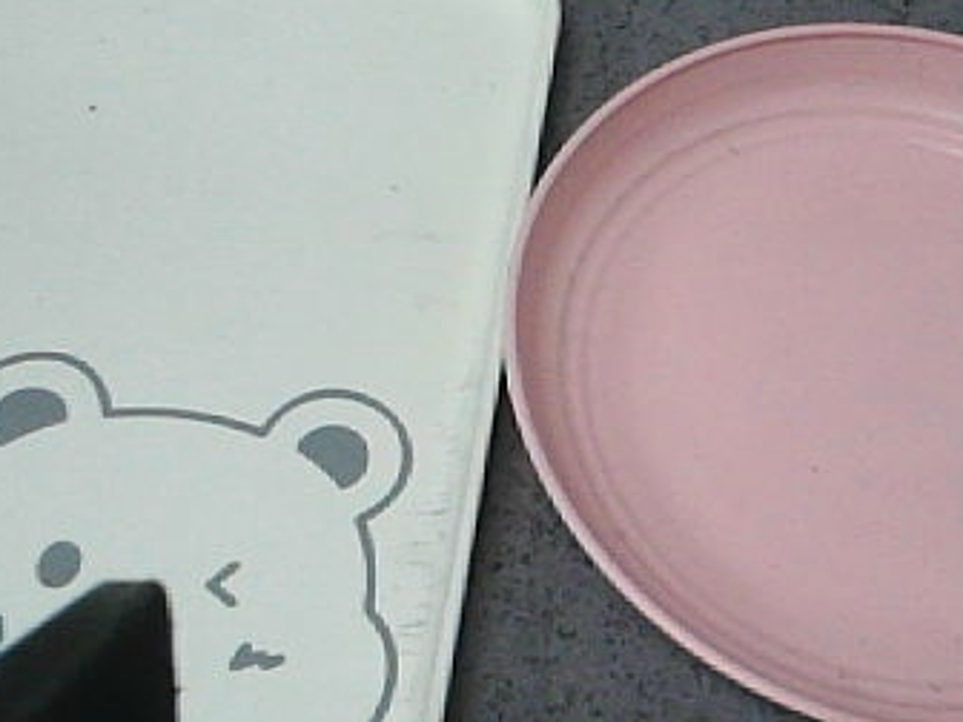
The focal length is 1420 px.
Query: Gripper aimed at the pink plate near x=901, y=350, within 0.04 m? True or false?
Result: False.
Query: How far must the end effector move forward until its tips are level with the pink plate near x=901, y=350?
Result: Approx. 0.235 m.
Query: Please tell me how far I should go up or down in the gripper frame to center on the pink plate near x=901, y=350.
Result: Down 0.063 m.
